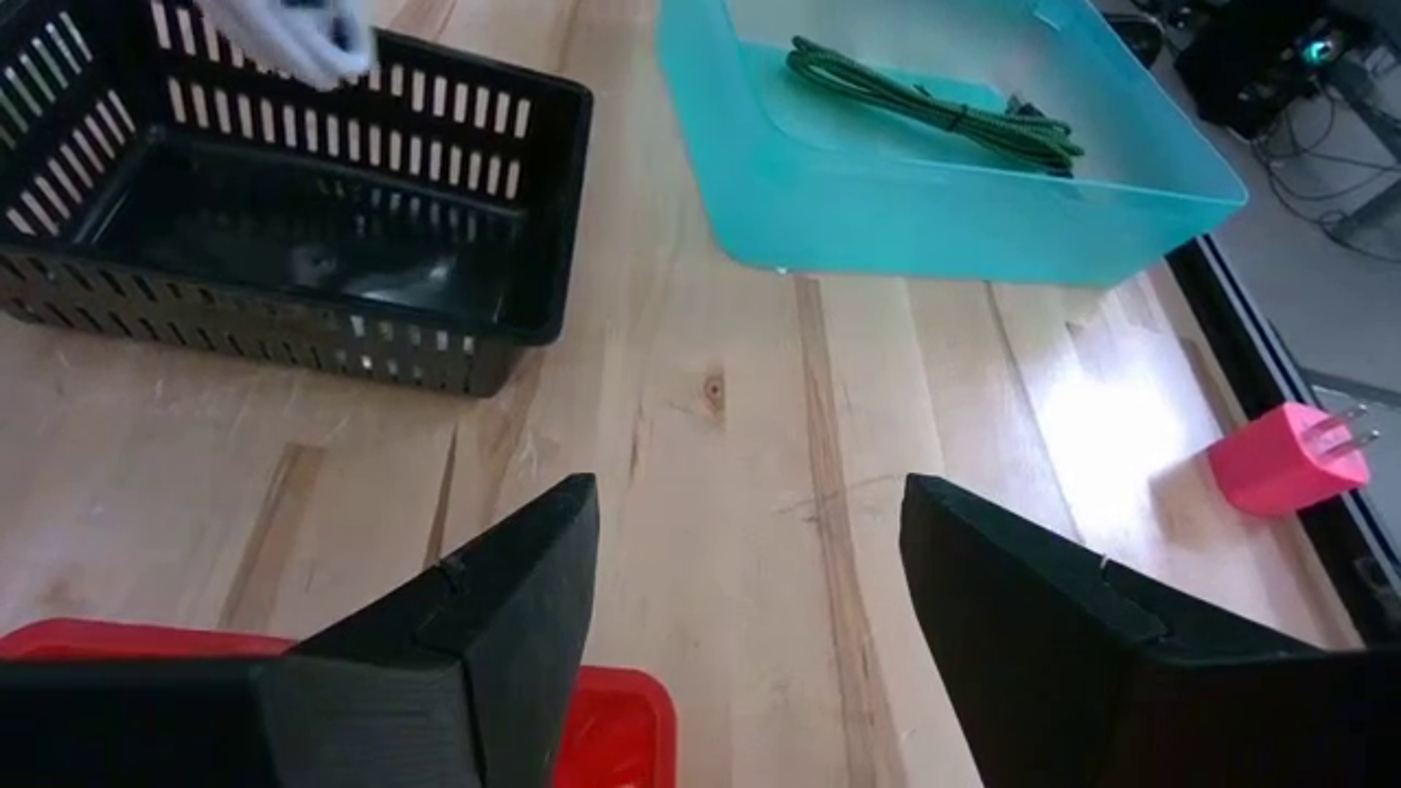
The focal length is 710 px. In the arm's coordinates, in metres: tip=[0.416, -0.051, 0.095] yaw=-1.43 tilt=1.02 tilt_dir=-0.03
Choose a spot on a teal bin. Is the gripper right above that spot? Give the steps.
Teal bin: at (843, 189)
Where the gripper would land: (628, 687)
Gap right in the image ≈ 0.061 m
Gap up in the image ≈ 0.167 m
Image right, in the arm's axes = (cos(yaw), sin(yaw)) = (cos(-1.43), sin(-1.43)) = (0.140, -0.990)
Image up, in the arm's axes = (-sin(yaw), cos(yaw)) = (0.990, 0.140)
Move = gap right × image right + gap up × image up = 0.061 × (0.140, -0.990) + 0.167 × (0.990, 0.140) = (0.174, -0.037) m
New position = tip + move = (0.416, -0.051) + (0.174, -0.037) = (0.590, -0.088) m
Length of the move = √(0.174² + (-0.037)²) = 0.178 m
Lined up (within 0.02 m)? 0.178 ≥ 0.02, so no
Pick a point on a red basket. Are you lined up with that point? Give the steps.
Red basket: at (620, 729)
Where the gripper would land: (628, 687)
Gap right in the image ≈ -0.009 m
Gap up in the image ≈ -0.019 m
Image right, in the arm's axes = (cos(yaw), sin(yaw)) = (cos(-1.43), sin(-1.43)) = (0.140, -0.990)
Image up, in the arm's axes = (-sin(yaw), cos(yaw)) = (0.990, 0.140)
Move = gap right × image right + gap up × image up = -0.009 × (0.140, -0.990) + (-0.019) × (0.990, 0.140) = (-0.020, 0.006) m
New position = tip + move = (0.416, -0.051) + (-0.020, 0.006) = (0.396, -0.045) m
Length of the move = √((-0.020)² + 0.006²) = 0.021 m
Lined up (within 0.02 m)? 0.021 ≥ 0.02, so no
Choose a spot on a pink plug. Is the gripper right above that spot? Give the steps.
Pink plug: at (1286, 462)
Where the gripper would land: (628, 687)
Gap right in the image ≈ 0.264 m
Gap up in the image ≈ 0.099 m
Image right, in the arm's axes = (cos(yaw), sin(yaw)) = (cos(-1.43), sin(-1.43)) = (0.140, -0.990)
Image up, in the arm's axes = (-sin(yaw), cos(yaw)) = (0.990, 0.140)
Move = gap right × image right + gap up × image up = 0.264 × (0.140, -0.990) + 0.099 × (0.990, 0.140) = (0.135, -0.248) m
New position = tip + move = (0.416, -0.051) + (0.135, -0.248) = (0.551, -0.299) m
Length of the move = √(0.135² + (-0.248)²) = 0.282 m
Lined up (within 0.02 m)? 0.282 ≥ 0.02, so no
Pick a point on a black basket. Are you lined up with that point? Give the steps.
Black basket: at (250, 217)
Where the gripper would land: (628, 687)
Gap right in the image ≈ -0.138 m
Gap up in the image ≈ 0.137 m
Image right, in the arm's axes = (cos(yaw), sin(yaw)) = (cos(-1.43), sin(-1.43)) = (0.140, -0.990)
Image up, in the arm's axes = (-sin(yaw), cos(yaw)) = (0.990, 0.140)
Move = gap right × image right + gap up × image up = -0.138 × (0.140, -0.990) + 0.137 × (0.990, 0.140) = (0.116, 0.156) m
New position = tip + move = (0.416, -0.051) + (0.116, 0.156) = (0.532, 0.105) m
Length of the move = √(0.116² + 0.156²) = 0.194 m
Lined up (within 0.02 m)? 0.194 ≥ 0.02, so no
